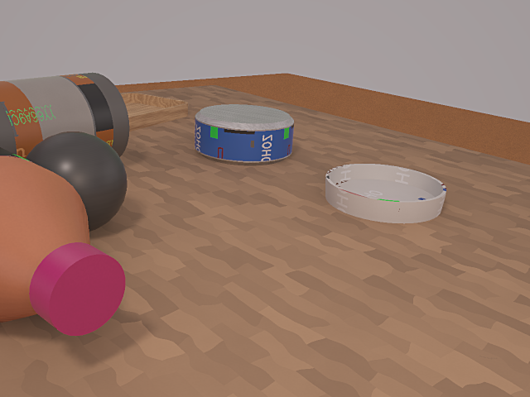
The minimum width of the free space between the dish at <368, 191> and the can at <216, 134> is 0.063 meters.
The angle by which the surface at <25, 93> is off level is 32°.
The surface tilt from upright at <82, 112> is 25°.
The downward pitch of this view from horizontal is 20°.
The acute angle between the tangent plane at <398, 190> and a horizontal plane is 0°.
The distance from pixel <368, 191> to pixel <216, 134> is 0.131 meters.
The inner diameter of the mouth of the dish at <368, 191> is 0.079 meters.
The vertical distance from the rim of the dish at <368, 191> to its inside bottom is 0.011 meters.
